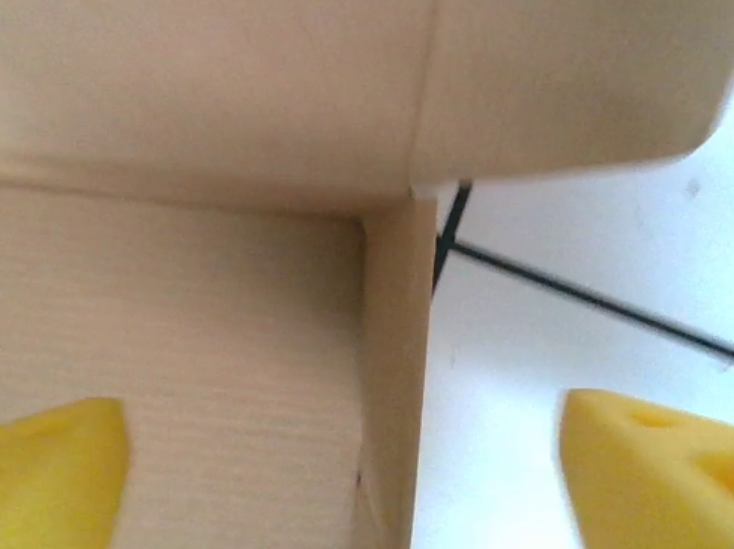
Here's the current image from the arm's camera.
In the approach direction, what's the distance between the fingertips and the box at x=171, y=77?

About 36 millimeters

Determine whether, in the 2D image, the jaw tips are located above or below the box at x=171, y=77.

Below

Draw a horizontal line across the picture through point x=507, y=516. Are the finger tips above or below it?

Above

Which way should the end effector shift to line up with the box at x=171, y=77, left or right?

Left

